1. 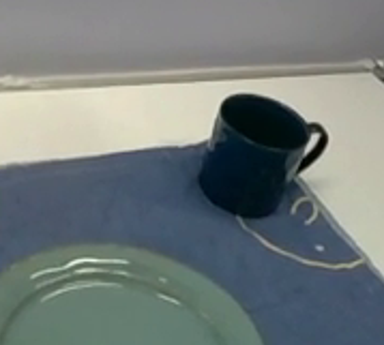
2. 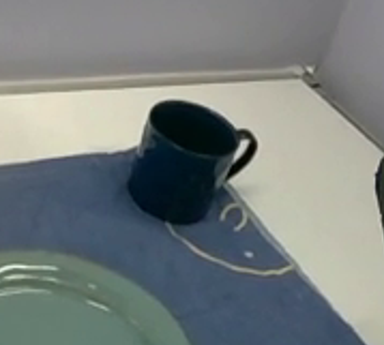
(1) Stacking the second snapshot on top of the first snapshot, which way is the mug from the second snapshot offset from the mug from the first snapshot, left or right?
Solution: Left.
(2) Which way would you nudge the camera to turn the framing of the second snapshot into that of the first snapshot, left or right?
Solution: Left.
